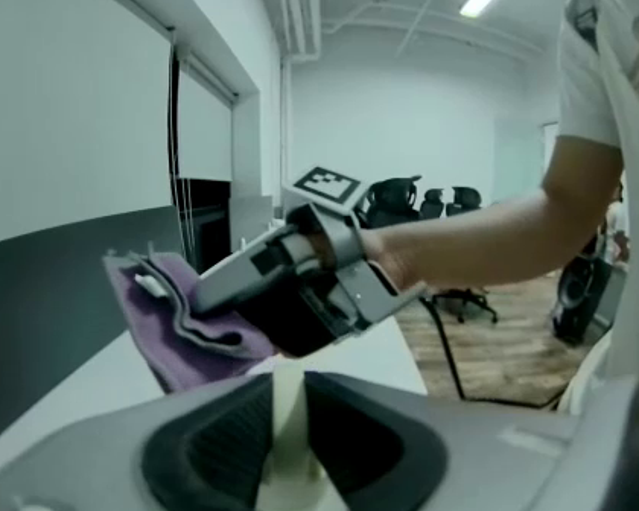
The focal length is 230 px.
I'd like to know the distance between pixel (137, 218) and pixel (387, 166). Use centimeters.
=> Close to 294.9 centimeters.
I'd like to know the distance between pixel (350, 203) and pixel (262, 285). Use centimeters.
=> Close to 10.0 centimeters.
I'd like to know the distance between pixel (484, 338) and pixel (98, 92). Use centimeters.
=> Close to 268.2 centimeters.
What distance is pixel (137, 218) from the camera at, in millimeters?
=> Approximately 398 millimeters.
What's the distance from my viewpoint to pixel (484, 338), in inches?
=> Roughly 68.1 inches from the viewpoint.
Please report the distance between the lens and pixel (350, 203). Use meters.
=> Maybe 0.194 meters.
